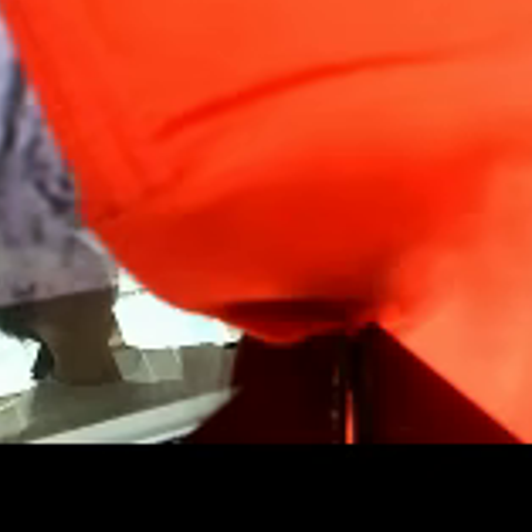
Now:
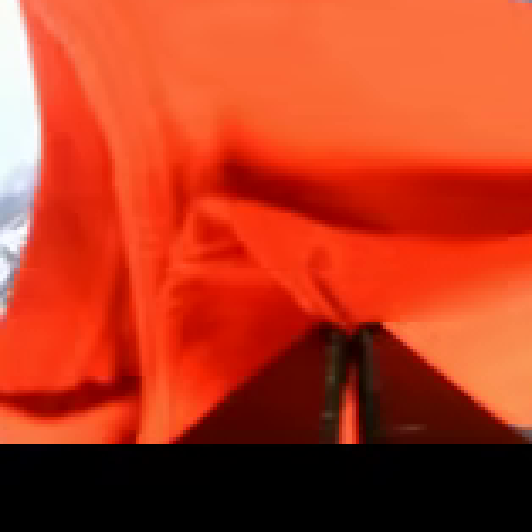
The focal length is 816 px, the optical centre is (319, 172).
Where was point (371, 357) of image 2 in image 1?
on the gripper
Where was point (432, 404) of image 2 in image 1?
on the gripper
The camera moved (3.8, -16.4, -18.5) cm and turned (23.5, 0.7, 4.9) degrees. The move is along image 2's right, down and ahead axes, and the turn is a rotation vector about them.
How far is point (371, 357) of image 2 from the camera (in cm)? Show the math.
Match in image 1: it moves with the camera, so can't triangulate
Depth ≈ 13.8 cm
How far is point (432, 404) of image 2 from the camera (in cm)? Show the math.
Match in image 1: it moves with the camera, so can't triangulate
Depth ≈ 11.5 cm
